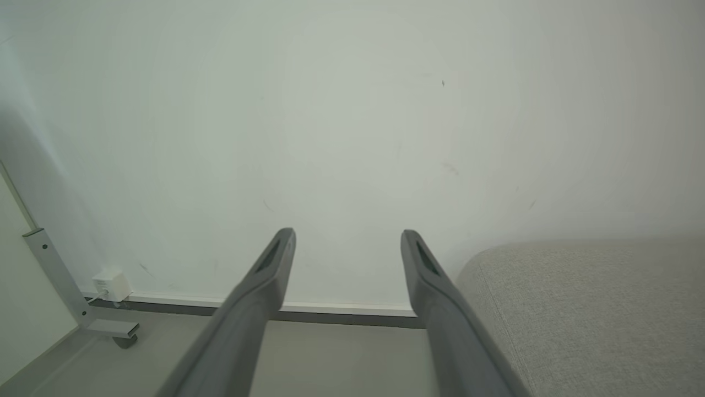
Of the two, pixel x=537, y=51 and pixel x=451, y=217, which is closest to the camera? Answer: pixel x=537, y=51
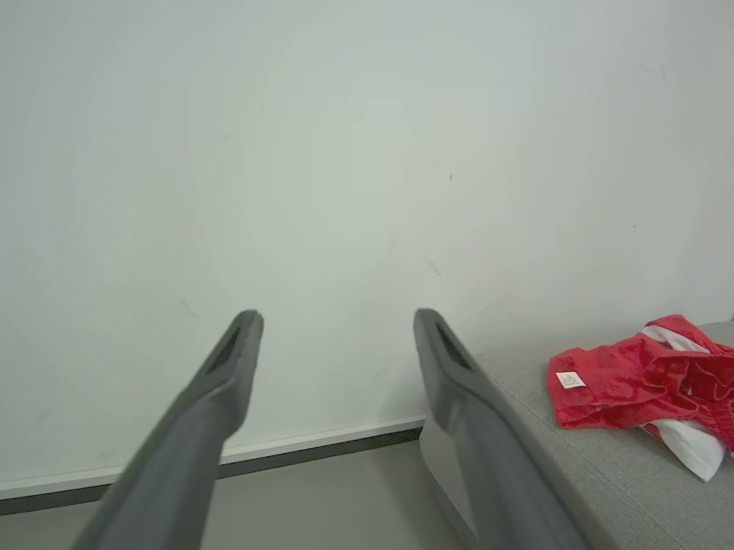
Of the two, pixel x=291, y=500 and pixel x=536, y=221, which is closest to the camera? Answer: pixel x=291, y=500
